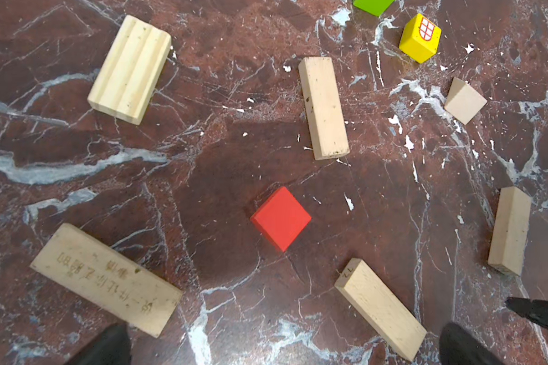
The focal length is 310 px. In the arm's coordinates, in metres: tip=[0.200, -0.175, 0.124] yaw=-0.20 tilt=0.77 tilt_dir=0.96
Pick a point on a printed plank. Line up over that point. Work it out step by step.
Printed plank: pixel (106, 279)
Going straight down, the gripper lands at: (219, 293)
Error right in the image ~ -0.065 m
Error up in the image ~ 0.012 m
Image right, in the arm's axes = (cos(yaw), sin(yaw)) = (cos(-0.20), sin(-0.20)) = (0.980, -0.199)
Image up, in the arm's axes = (-sin(yaw), cos(yaw)) = (0.199, 0.980)
Move = error right * image right + error up * image up = -0.065 * (0.980, -0.199) + 0.012 * (0.199, 0.980) = (-0.061, 0.025) m
New position = tip + move = (0.200, -0.175) + (-0.061, 0.025) = (0.139, -0.150) m
Distance to move = sqrt((-0.061)**2 + 0.025**2) = 0.066 m
Lined up before the move (within 0.02 m)? 0.066 >= 0.02, so no
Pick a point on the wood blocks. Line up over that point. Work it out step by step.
Wood blocks: pixel (324, 107)
Going straight down, the gripper lands at: (219, 293)
Error right in the image ~ 0.071 m
Error up in the image ~ 0.126 m
Image right, in the arm's axes = (cos(yaw), sin(yaw)) = (cos(-0.20), sin(-0.20)) = (0.980, -0.199)
Image up, in the arm's axes = (-sin(yaw), cos(yaw)) = (0.199, 0.980)
Move = error right * image right + error up * image up = 0.071 * (0.980, -0.199) + 0.126 * (0.199, 0.980) = (0.095, 0.109) m
New position = tip + move = (0.200, -0.175) + (0.095, 0.109) = (0.295, -0.066) m
Distance to move = sqrt(0.095**2 + 0.109**2) = 0.145 m
Lined up before the move (within 0.02 m)? 0.145 >= 0.02, so no
